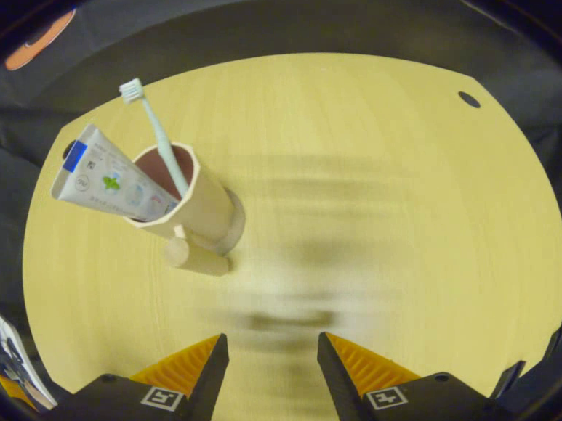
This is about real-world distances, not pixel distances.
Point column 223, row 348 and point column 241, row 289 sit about 10.3 cm from each other.
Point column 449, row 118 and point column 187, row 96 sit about 43.8 cm from each other.
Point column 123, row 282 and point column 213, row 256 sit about 15.1 cm from each other.
